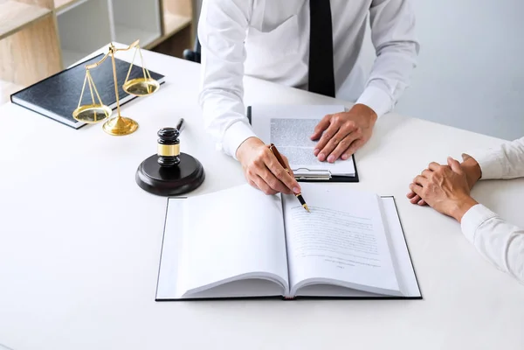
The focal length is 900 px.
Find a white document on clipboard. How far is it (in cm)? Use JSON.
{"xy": [298, 137], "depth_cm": 186.2}
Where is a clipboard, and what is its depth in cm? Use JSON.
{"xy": [319, 173], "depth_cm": 176.4}
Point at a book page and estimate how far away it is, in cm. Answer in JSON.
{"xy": [338, 240], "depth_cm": 156.0}
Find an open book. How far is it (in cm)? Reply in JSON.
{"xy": [284, 246], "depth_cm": 154.1}
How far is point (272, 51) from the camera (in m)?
2.134
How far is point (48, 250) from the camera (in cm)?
157.4
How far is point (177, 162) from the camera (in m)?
1.745
